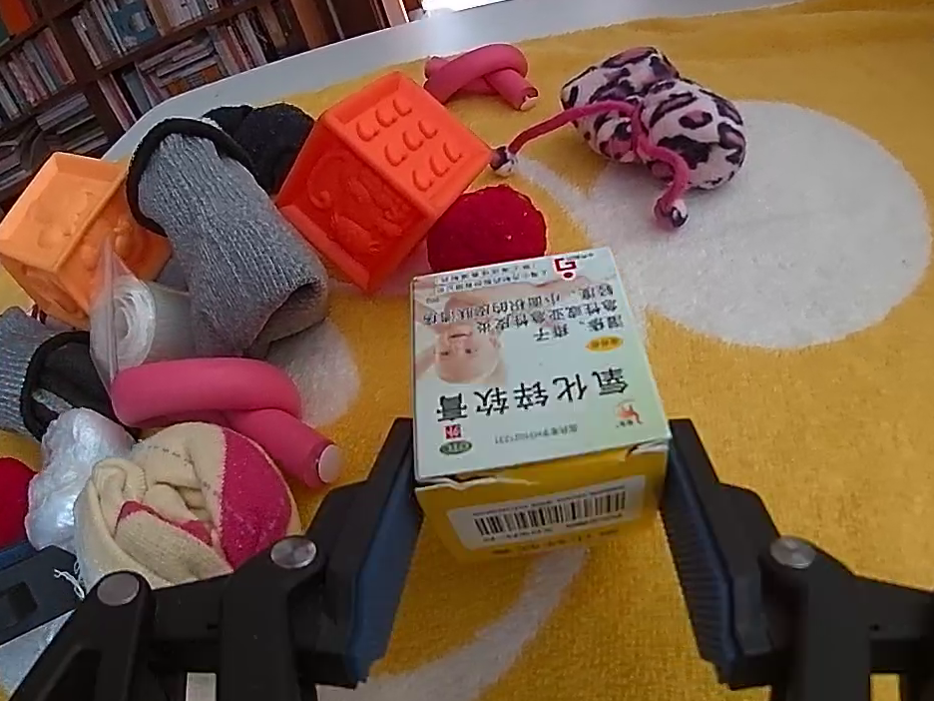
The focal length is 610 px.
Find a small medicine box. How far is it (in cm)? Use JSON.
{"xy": [539, 414], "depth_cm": 10.5}
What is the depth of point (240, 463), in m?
0.140
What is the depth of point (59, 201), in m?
0.192
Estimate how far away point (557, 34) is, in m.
0.412
